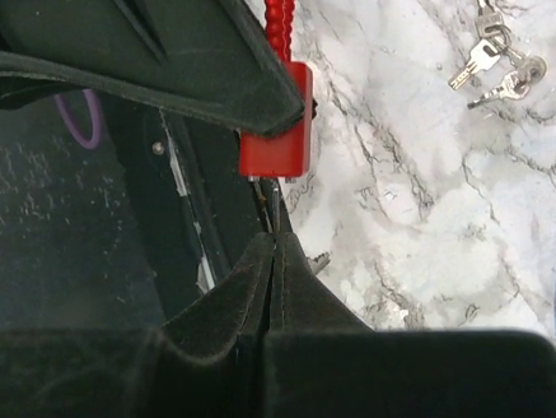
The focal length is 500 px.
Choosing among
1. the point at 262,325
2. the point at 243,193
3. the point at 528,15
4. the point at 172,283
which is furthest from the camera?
the point at 172,283

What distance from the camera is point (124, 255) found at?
1.620ft

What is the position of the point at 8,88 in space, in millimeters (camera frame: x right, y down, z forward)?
(-94, -42, 175)

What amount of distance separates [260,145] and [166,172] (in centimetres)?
34.7

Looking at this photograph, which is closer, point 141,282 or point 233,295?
point 233,295

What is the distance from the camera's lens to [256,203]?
438 millimetres

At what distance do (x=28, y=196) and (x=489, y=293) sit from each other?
45.4cm

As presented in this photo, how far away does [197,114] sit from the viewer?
12.6 centimetres

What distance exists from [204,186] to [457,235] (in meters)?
0.219

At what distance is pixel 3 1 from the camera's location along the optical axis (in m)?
0.128

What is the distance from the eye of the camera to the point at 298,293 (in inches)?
3.74

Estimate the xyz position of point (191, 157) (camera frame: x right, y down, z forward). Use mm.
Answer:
(-77, -47, 450)

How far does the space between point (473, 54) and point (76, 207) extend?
39.3 cm

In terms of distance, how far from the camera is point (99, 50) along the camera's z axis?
12.7cm

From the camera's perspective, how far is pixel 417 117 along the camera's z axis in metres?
0.374

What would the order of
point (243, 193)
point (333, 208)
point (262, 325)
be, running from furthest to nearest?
1. point (243, 193)
2. point (333, 208)
3. point (262, 325)

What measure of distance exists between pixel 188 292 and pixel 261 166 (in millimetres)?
360

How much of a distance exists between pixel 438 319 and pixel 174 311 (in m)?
0.240

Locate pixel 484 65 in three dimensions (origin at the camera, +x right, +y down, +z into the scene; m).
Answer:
(0.150, -0.104, 0.350)

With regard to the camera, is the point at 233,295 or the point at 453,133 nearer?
the point at 233,295

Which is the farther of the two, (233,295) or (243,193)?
(243,193)

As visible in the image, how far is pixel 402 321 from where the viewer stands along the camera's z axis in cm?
40.2

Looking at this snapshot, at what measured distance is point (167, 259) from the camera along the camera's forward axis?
47.6 cm
